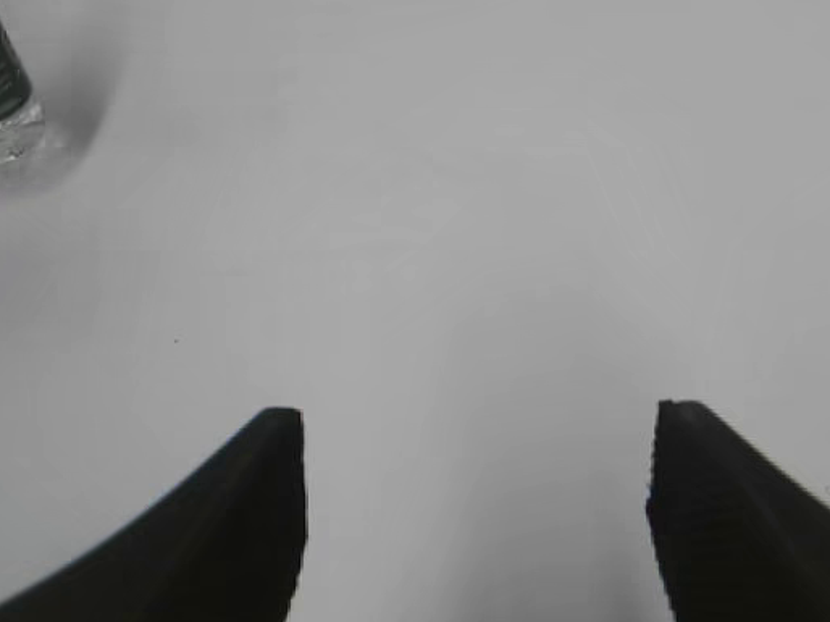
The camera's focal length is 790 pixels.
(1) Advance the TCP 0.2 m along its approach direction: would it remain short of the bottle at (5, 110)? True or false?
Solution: true
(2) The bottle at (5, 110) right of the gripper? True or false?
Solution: false
